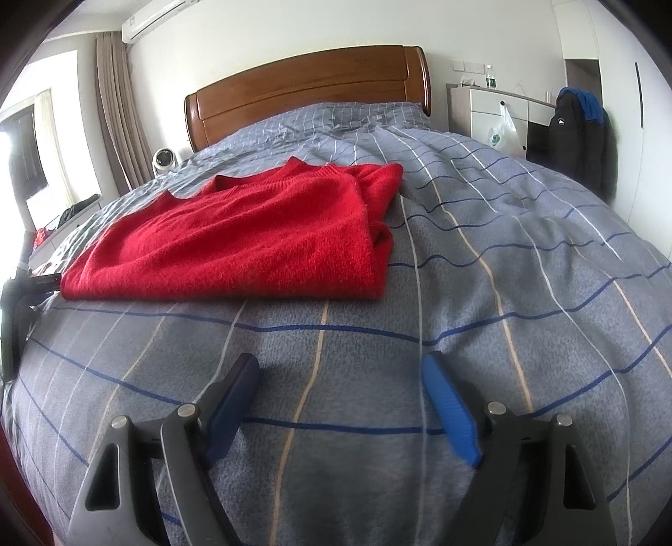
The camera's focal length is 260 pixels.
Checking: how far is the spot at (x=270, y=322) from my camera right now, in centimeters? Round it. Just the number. 13
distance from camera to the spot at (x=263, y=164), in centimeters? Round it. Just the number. 46
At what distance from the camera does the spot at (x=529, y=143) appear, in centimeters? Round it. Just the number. 109
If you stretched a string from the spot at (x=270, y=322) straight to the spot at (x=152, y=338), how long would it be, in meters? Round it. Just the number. 0.07
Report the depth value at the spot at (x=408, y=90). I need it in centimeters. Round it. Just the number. 128
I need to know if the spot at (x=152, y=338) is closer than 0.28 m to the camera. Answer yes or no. yes
